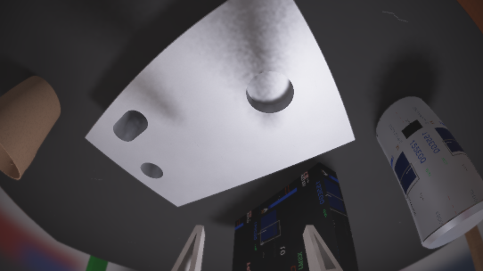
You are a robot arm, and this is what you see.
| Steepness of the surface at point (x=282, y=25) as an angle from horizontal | 0° |
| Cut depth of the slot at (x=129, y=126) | 29 mm |
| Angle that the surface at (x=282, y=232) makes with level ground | 90° |
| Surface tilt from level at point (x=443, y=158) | 90° |
